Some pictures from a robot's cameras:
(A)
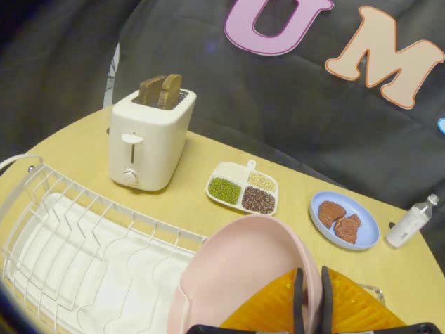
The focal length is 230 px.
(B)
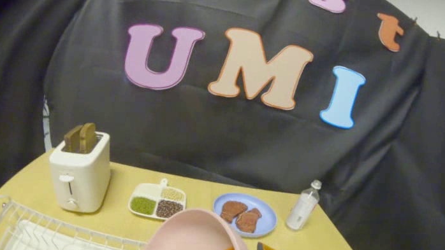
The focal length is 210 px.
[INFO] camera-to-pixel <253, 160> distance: 89.4 cm.
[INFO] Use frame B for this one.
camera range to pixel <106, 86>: 79.1 cm.
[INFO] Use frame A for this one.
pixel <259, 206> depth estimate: 50.4 cm.
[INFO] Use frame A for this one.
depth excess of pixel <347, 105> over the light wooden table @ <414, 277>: 30.2 cm.
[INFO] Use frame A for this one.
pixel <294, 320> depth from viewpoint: 7.2 cm.
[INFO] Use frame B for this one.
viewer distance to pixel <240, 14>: 74.4 cm.
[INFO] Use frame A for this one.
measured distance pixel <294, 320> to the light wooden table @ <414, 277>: 57.8 cm.
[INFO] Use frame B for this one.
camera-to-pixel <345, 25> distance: 75.4 cm.
